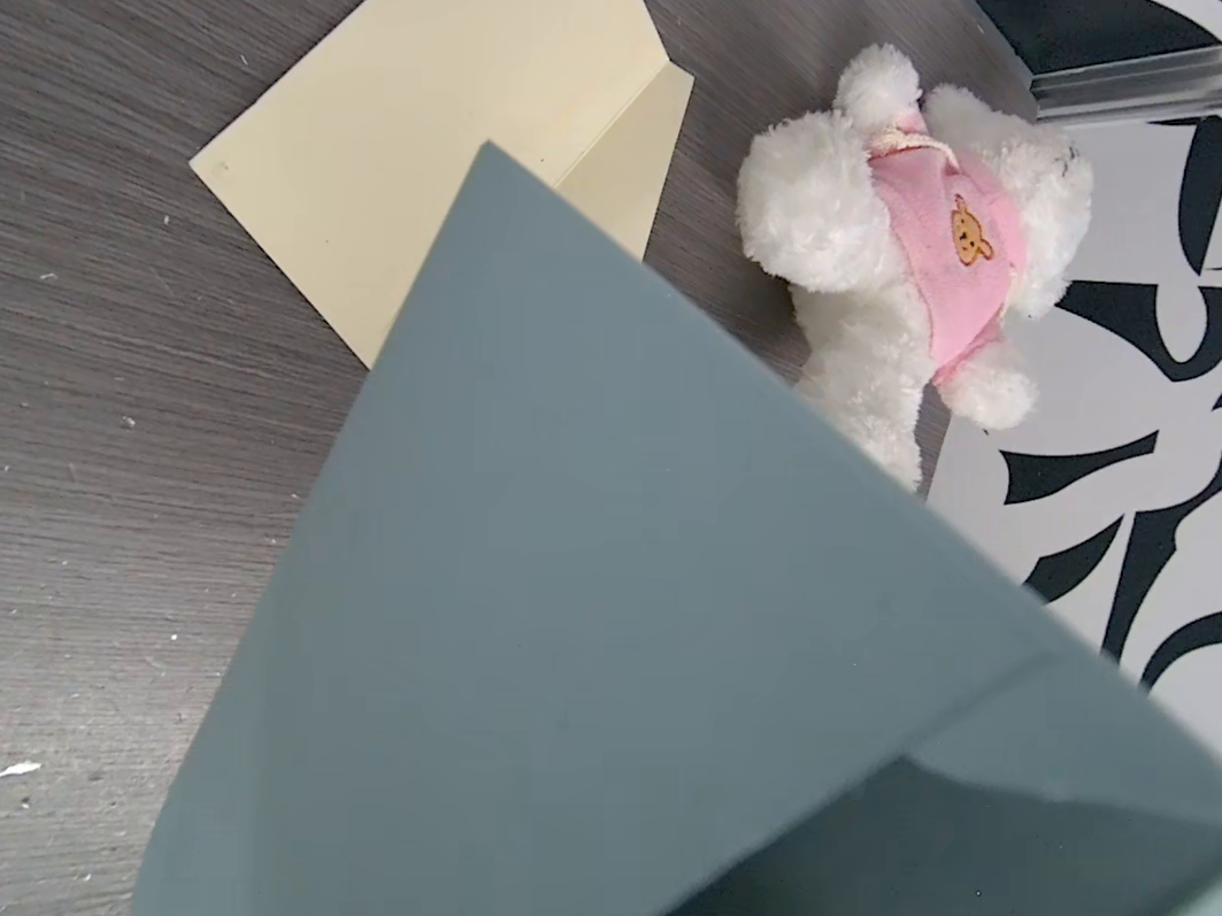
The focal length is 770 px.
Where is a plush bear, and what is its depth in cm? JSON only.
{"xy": [917, 212], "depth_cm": 42.6}
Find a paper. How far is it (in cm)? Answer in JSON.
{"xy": [504, 44], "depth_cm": 34.2}
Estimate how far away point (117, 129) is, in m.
0.265
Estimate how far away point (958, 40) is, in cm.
56.2
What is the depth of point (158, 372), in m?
0.285
